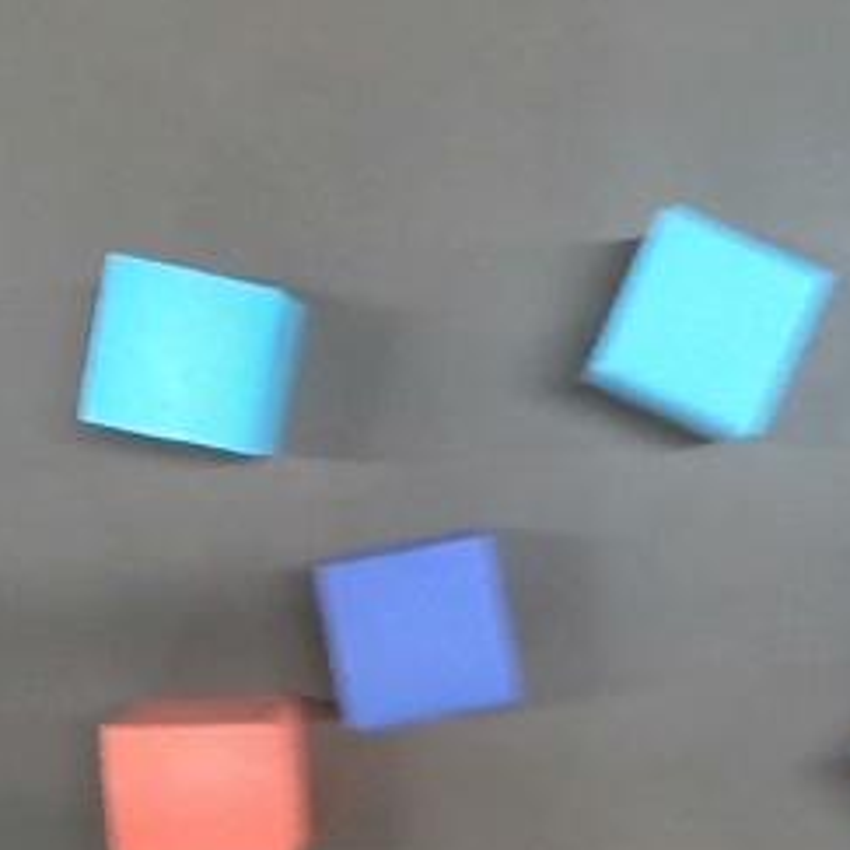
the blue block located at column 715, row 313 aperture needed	6.3 centimeters.
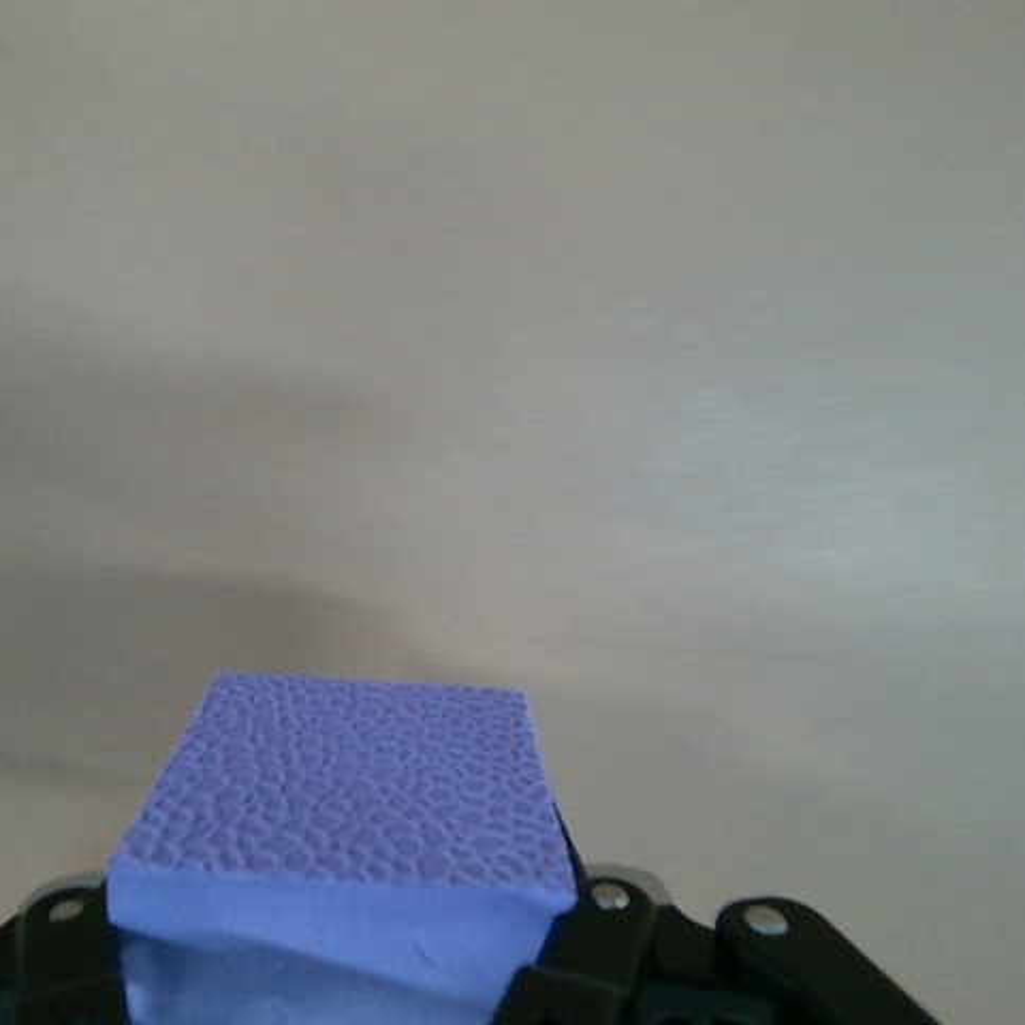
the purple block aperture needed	5.9 centimeters.
